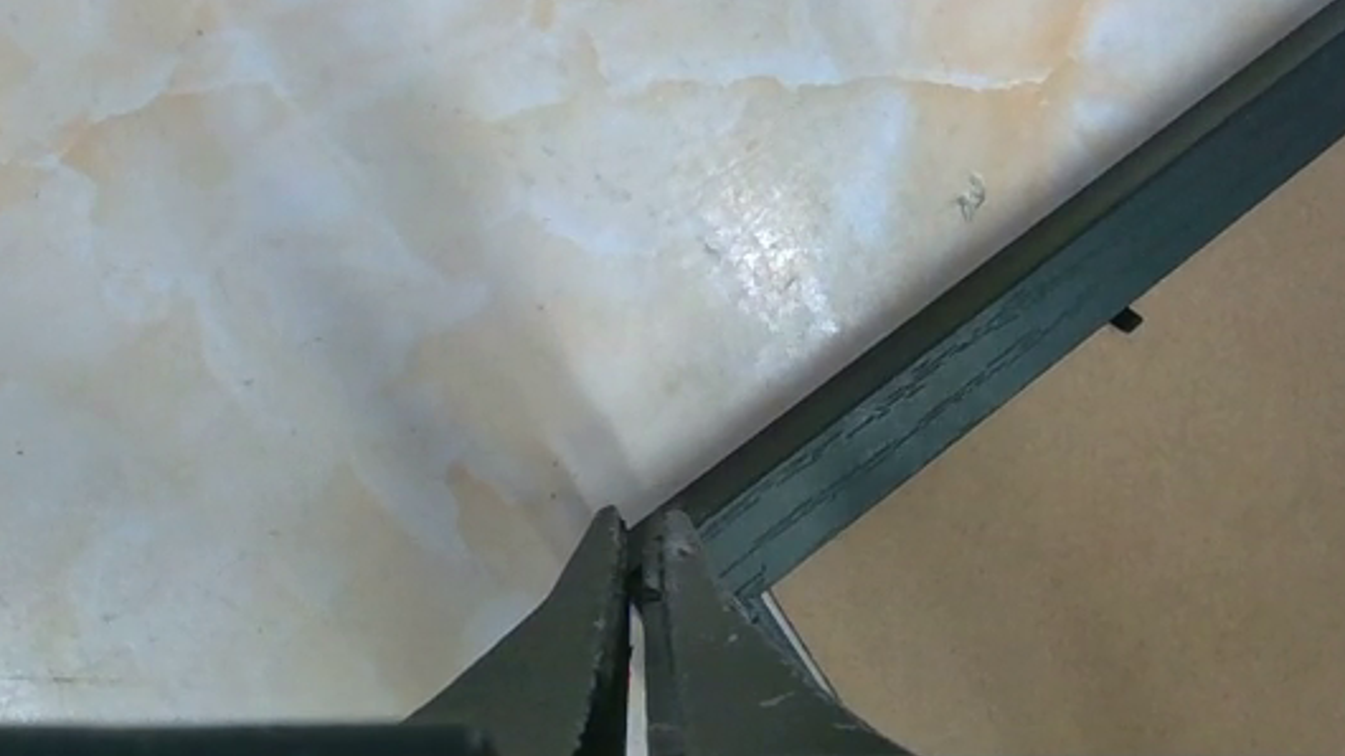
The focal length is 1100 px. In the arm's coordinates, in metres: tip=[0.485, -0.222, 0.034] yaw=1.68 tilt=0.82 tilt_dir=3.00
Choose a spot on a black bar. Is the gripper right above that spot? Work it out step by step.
Black bar: pixel (856, 437)
Going straight down, the gripper lands at: (616, 522)
Error right in the image ≈ 0.034 m
Error up in the image ≈ 0.012 m
Image right, in the arm's axes = (cos(yaw), sin(yaw)) = (cos(1.68), sin(1.68)) = (-0.109, 0.994)
Image up, in the arm's axes = (-sin(yaw), cos(yaw)) = (-0.994, -0.109)
Move = error right · image right + error up · image up = 0.034 · (-0.109, 0.994) + 0.012 · (-0.994, -0.109) = (-0.016, 0.032) m
New position = tip + move = (0.485, -0.222) + (-0.016, 0.032) = (0.469, -0.190) m
Length of the move = √((-0.016)² + 0.032²) = 0.036 m
Lined up (within 0.02 m)? 0.036 ≥ 0.02, so no
